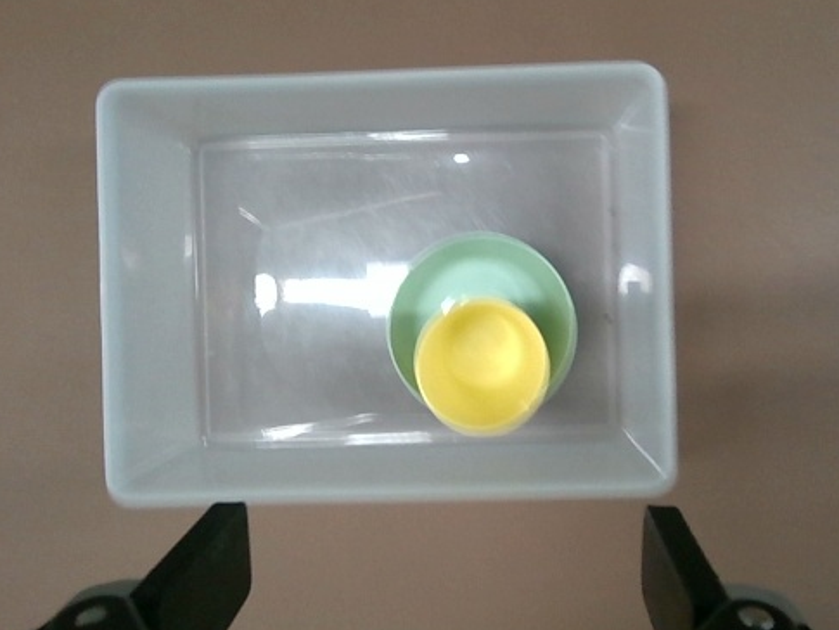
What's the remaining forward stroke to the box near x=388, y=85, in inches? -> That'd be 9.4 inches.
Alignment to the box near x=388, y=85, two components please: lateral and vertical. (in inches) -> 1.9 inches left and 6.4 inches up should do it.
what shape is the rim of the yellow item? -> round, like a circle
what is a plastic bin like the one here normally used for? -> it's normally used for storing or carrying things.
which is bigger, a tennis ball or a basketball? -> a basketball
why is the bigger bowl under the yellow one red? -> it isn't red, the bigger bowl is light green.
